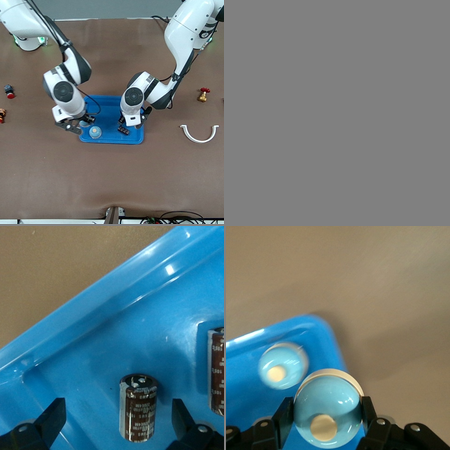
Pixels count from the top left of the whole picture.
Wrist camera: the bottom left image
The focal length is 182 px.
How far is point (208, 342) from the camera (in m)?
0.128
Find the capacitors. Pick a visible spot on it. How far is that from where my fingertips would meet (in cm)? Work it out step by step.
Where the fingertips would meet: at (118, 408), depth ≈ 16.4 cm
Capacitors: at (139, 406), depth ≈ 13.2 cm
Ahead = object depth − fingertip depth = 13.2 − 16.4 = -3.2 cm
Right of the fingertips ≈ 1.7 cm
Down from the fingertips ≈ -1.3 cm
Distance = √(ahead² + right² + down²) = √((-3.2)² + 1.7² + (-1.3)²) = 3.8 cm
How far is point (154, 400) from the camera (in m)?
0.137
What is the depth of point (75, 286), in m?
0.146
